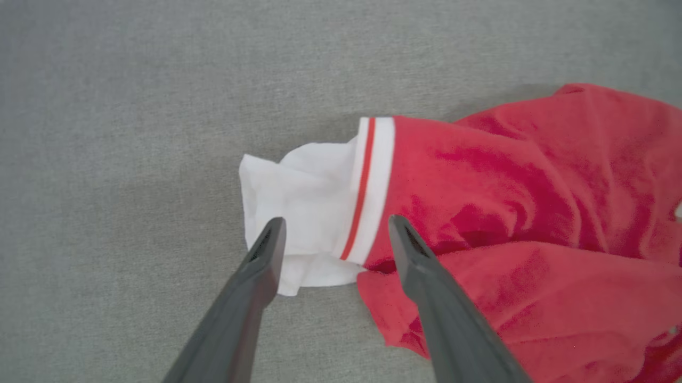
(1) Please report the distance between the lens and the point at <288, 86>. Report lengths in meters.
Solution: I'd say 0.192 m.
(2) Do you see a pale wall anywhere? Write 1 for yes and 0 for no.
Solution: 0
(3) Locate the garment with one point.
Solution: <522, 223>
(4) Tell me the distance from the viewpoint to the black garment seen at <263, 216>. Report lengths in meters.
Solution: There isn't a black garment in this view.
